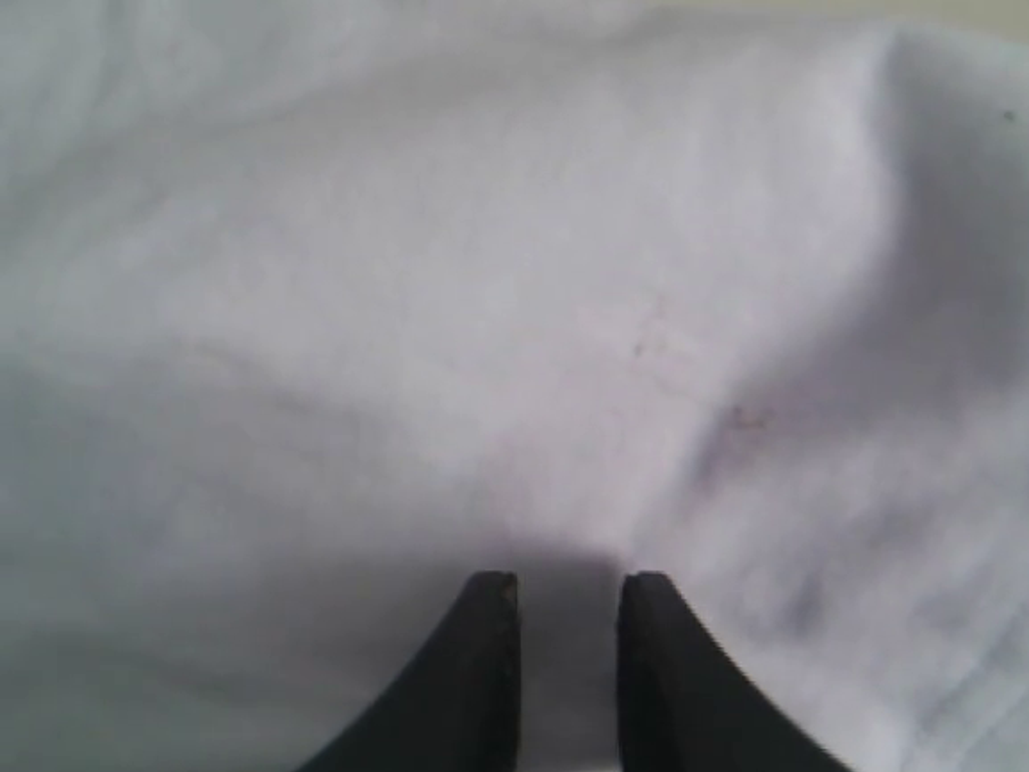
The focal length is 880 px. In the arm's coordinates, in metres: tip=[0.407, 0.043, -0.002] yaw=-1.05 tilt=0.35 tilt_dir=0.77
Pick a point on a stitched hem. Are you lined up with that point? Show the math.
Stitched hem: at (1017, 715)
Spot straight below the gripper: (582, 628)
Gap right in the image ≈ 0.065 m
Gap up in the image ≈ -0.014 m
Image right, in the arm's axes = (cos(yaw), sin(yaw)) = (cos(-1.05), sin(-1.05)) = (0.498, -0.867)
Image up, in the arm's axes = (-sin(yaw), cos(yaw)) = (0.867, 0.498)
Move = gap right × image right + gap up × image up = 0.065 × (0.498, -0.867) + (-0.014) × (0.867, 0.498) = (0.020, -0.063) m
New position = tip + move = (0.407, 0.043) + (0.020, -0.063) = (0.427, -0.020) m
Length of the move = √(0.020² + (-0.063)²) = 0.066 m
Lined up (within 0.02 m)? 0.066 ≥ 0.02, so no
